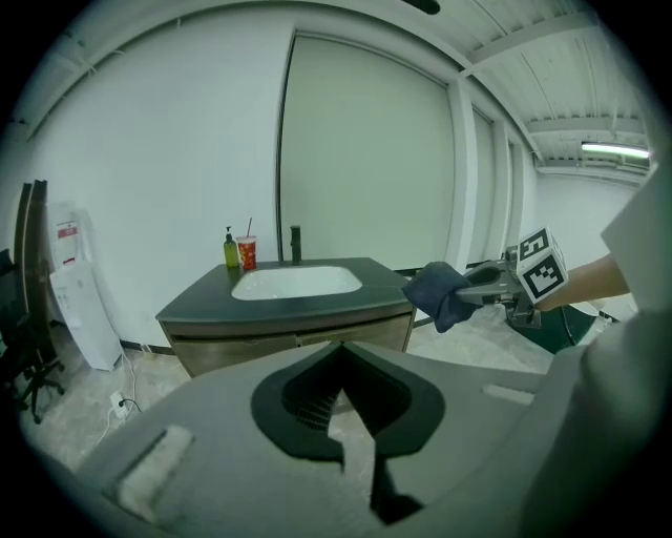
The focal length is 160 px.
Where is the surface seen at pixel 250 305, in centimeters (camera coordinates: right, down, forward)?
(-22.1, 10.5, 37.2)

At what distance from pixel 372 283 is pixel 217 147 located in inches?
39.00

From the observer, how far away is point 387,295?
17.55 inches

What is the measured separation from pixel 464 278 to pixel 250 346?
51.0 cm

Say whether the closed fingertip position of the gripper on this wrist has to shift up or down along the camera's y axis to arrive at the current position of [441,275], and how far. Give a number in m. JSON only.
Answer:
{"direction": "up", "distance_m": 0.033}

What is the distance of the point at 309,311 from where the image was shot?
1.203 ft

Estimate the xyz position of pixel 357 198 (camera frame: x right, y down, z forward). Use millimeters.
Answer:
(147, -458, 1036)

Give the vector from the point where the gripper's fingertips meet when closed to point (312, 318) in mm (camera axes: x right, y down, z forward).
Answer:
(-66, 80, 262)

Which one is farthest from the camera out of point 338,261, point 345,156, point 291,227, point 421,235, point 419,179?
point 421,235

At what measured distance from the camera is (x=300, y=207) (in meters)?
0.96

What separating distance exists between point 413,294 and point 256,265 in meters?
0.66

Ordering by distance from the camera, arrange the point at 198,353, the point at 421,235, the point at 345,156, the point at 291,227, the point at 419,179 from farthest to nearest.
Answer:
the point at 421,235
the point at 419,179
the point at 345,156
the point at 291,227
the point at 198,353

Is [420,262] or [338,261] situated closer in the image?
[338,261]

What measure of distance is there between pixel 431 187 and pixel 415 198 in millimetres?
208

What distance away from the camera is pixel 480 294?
20.2 centimetres

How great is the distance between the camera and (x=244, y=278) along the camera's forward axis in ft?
1.82

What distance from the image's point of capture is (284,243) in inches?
39.60

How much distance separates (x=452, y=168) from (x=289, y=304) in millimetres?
1737

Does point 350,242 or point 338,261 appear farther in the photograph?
point 350,242

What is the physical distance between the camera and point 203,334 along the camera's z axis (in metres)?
0.31

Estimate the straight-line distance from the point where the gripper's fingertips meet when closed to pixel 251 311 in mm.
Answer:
321

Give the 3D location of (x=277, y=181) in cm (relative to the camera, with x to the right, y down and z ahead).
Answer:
(-35.9, -51.3, 87.6)

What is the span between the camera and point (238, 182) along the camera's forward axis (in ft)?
2.22

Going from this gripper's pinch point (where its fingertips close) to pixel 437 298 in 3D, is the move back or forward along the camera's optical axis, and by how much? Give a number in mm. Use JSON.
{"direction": "forward", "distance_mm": 143}

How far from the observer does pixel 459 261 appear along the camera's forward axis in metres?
1.28

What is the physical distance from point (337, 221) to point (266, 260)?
0.53 meters

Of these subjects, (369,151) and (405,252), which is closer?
(369,151)
